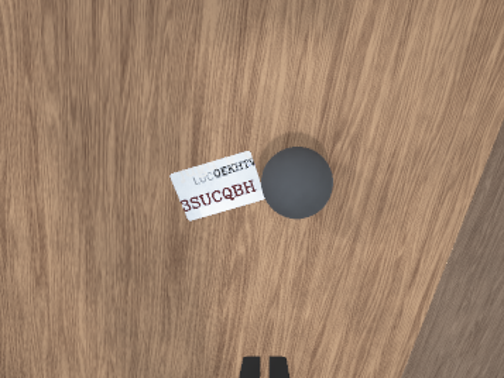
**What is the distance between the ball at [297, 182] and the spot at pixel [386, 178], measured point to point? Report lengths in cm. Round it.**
12

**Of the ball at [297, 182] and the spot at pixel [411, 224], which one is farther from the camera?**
spot at pixel [411, 224]

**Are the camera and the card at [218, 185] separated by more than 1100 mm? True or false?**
false

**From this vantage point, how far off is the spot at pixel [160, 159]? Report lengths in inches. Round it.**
18

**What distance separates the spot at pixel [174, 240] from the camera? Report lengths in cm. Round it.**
48

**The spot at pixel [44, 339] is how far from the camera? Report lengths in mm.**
528

